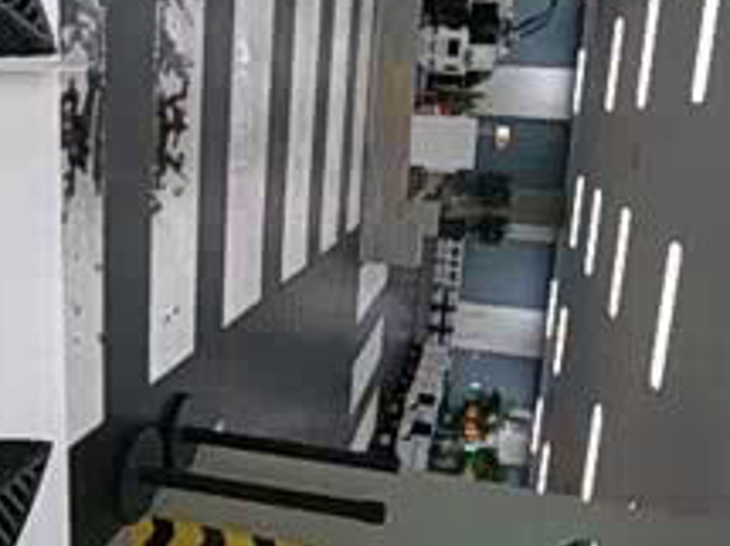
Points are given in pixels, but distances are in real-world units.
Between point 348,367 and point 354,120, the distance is 2.35m.
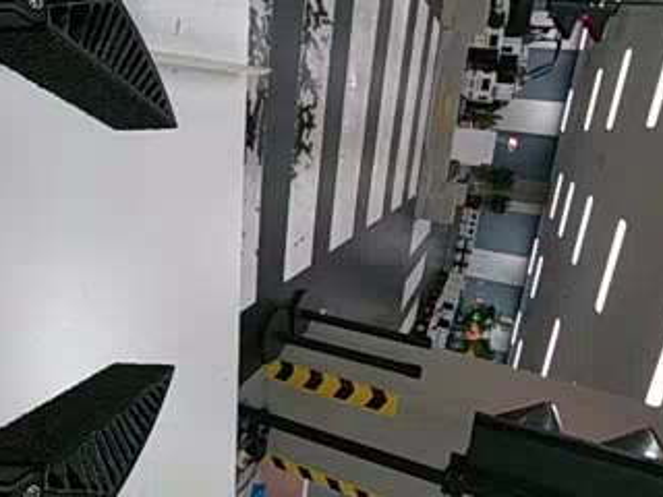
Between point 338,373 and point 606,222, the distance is 5.54m.
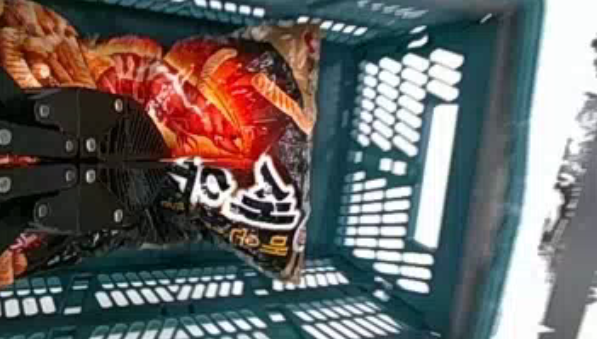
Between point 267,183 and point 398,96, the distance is 0.13m.
